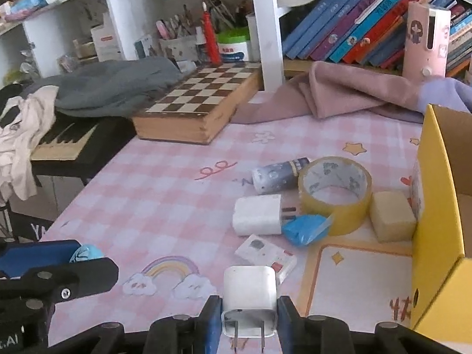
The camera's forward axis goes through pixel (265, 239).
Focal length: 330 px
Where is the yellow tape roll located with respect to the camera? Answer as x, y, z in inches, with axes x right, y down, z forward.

(4.0, -2.7, 15.4)

